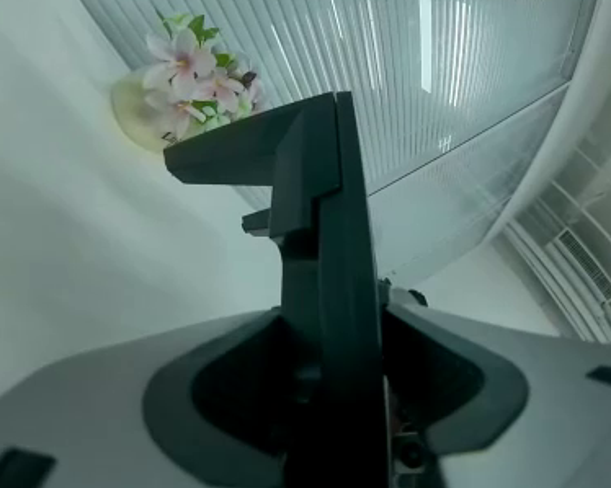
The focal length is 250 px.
Would you say the telephone at (327, 258) sits under 0.6 feet away from the camera?
Answer:
Yes
Would you say the point at (345, 294) sits under 0.21 feet away from the camera?
Answer:
No
Would you say the point at (187, 250) sits under 0.8 feet away from the camera?
Answer:
No
Would you say the point at (417, 275) sits under 9 feet away from the camera?
Answer:
Yes
